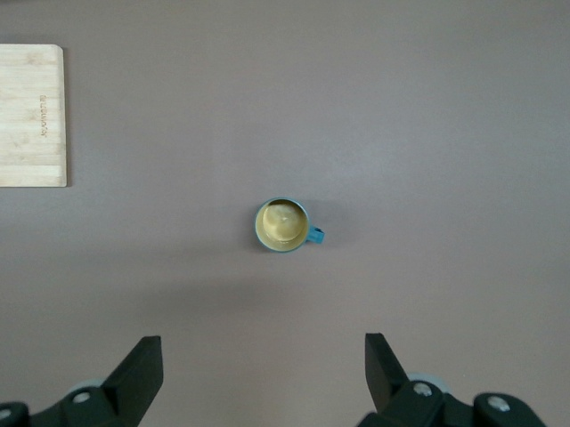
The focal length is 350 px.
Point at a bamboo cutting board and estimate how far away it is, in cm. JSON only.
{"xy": [32, 101], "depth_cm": 58.3}
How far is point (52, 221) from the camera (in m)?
0.610
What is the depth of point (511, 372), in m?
0.608
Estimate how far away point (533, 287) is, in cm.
59.9
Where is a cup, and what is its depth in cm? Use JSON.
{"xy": [283, 229], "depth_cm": 59.3}
